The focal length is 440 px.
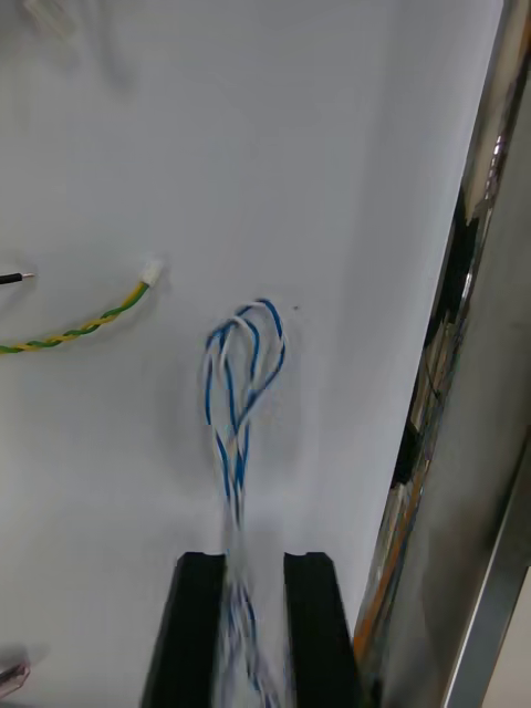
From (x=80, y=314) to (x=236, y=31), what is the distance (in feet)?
0.239

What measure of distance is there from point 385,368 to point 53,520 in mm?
101

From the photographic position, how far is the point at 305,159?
10.1 cm

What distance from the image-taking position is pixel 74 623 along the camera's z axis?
0.131 m

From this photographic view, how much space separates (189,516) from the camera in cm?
12.4

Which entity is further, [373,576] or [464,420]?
[373,576]

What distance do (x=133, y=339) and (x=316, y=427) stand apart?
54 mm

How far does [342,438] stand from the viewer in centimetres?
12.2

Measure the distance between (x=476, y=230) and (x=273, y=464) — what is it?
0.080 meters

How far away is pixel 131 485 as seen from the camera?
0.395 feet

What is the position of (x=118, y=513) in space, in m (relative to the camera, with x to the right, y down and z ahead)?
(-0.039, 0.045, 0.122)

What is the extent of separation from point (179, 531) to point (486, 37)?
0.478 feet

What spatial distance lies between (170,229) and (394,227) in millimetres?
54

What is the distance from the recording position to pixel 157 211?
0.102 meters

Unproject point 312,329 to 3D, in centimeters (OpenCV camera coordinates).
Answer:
(1.4, -0.6, 11.2)

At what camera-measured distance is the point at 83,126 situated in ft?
0.314

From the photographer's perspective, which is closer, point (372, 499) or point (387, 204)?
point (387, 204)

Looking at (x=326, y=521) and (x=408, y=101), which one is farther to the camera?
(x=326, y=521)

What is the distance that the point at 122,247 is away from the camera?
0.339ft

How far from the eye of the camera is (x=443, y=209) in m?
0.107

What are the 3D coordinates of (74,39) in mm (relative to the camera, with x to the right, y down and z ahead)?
(-38, -67, 91)
